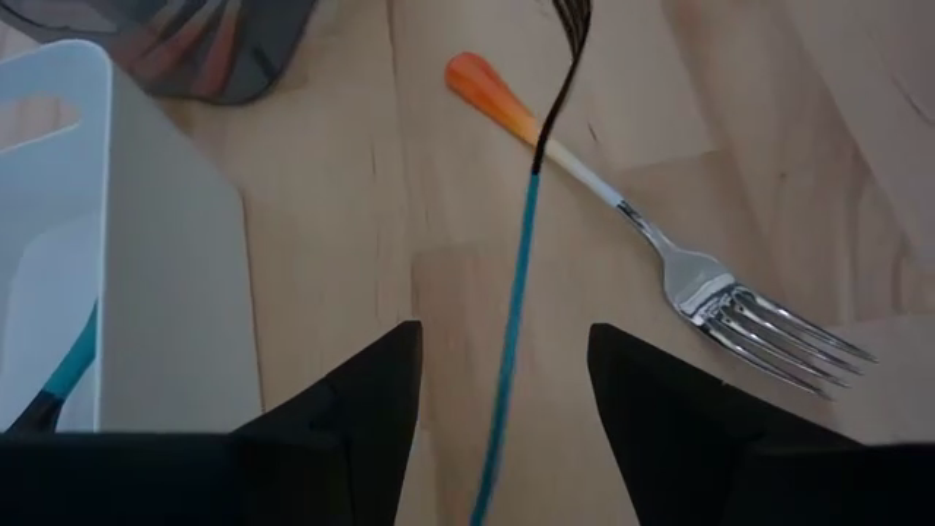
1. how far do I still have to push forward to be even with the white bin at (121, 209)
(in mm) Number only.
38
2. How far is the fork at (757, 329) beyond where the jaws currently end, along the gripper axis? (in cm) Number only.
5.5
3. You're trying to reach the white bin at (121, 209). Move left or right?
left
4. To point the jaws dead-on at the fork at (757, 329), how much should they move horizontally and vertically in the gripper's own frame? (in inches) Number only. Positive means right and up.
[+3.7, -0.9]
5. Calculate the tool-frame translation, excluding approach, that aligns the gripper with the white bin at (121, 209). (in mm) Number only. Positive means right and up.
[-112, +24]
